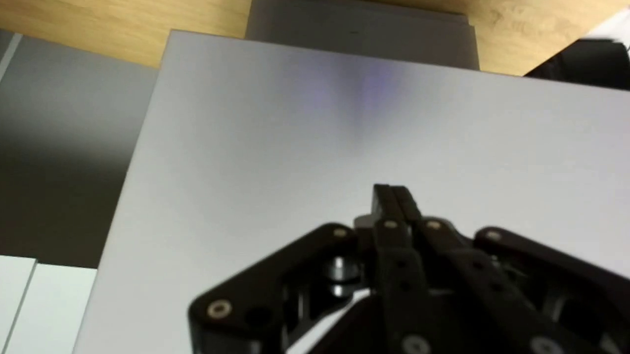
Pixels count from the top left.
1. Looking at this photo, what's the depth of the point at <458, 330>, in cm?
Close to 8.5 cm.
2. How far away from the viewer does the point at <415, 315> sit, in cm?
Roughly 7.9 cm from the viewpoint.
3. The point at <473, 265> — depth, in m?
Approximately 0.099 m.
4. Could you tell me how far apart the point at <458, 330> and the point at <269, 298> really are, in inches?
It's about 1.8 in.
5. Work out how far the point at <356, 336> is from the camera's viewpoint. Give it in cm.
Around 8.4 cm.
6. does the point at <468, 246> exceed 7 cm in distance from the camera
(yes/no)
Yes.
